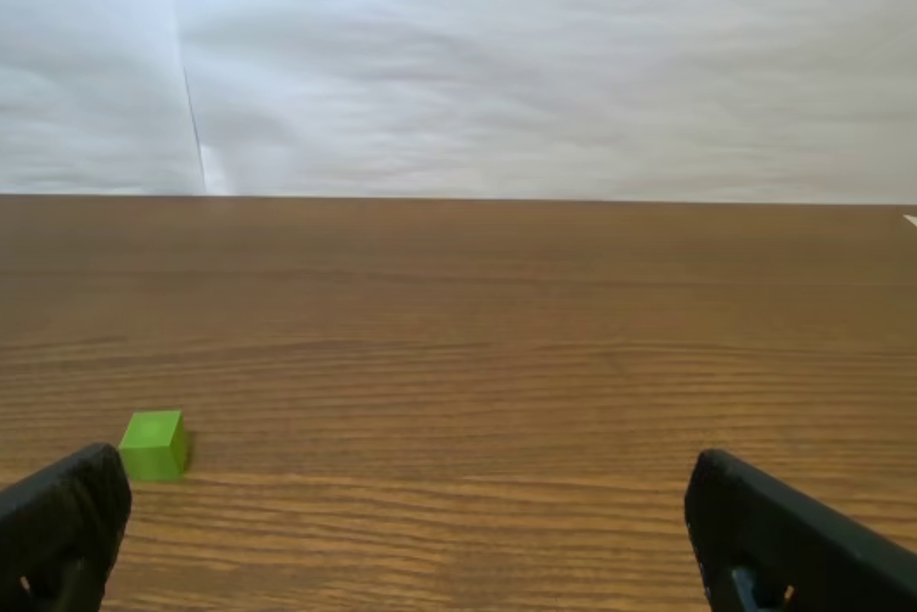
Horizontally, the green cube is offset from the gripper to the left.
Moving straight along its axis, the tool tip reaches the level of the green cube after 12.8 centimeters.
